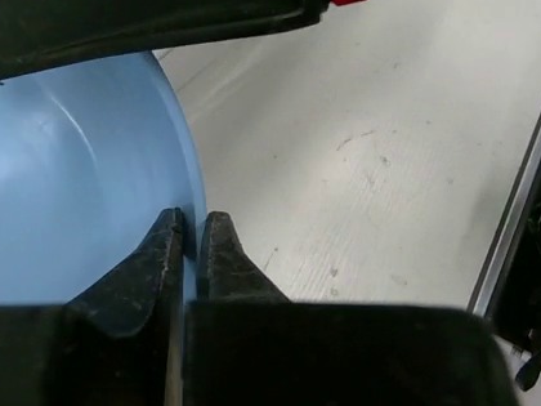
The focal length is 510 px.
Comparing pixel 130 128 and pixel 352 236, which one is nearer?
pixel 130 128

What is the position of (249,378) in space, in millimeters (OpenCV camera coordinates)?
(-1, 11, 33)

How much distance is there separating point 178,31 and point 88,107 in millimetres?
65

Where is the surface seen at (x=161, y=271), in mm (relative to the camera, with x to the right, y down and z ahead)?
(-21, 13, 96)

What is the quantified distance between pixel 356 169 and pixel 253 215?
92mm

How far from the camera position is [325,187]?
408mm

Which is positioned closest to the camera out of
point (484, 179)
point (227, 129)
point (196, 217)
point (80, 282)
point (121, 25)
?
point (121, 25)

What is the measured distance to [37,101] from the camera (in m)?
0.158

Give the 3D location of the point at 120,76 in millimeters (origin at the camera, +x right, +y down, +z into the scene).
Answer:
(-44, -37, 144)

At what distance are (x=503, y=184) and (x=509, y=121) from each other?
0.055 metres

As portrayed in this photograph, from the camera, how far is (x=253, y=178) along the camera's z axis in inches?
15.67

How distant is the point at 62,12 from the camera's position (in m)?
0.104

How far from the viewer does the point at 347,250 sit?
1.331ft

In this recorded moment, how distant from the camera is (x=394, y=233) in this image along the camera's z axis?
41.4 centimetres

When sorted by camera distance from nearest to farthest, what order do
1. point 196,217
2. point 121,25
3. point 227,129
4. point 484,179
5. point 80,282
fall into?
1. point 121,25
2. point 196,217
3. point 80,282
4. point 227,129
5. point 484,179

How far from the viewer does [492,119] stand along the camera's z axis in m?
0.443

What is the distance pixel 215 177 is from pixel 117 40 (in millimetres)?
286

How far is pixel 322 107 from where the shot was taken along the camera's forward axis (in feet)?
1.365

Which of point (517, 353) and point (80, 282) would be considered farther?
point (517, 353)

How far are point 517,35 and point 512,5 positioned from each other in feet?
0.093

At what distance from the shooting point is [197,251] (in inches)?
4.26

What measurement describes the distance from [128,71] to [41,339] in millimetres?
120

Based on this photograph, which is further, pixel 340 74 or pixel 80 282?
pixel 340 74
